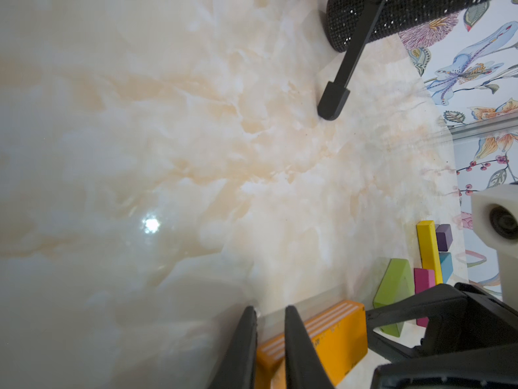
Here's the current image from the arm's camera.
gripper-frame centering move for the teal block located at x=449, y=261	0.29 m right, 0.16 m down
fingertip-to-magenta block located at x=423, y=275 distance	0.25 m
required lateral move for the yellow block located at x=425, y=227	right
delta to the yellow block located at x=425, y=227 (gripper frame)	0.20 m right, 0.08 m down, 0.18 m forward
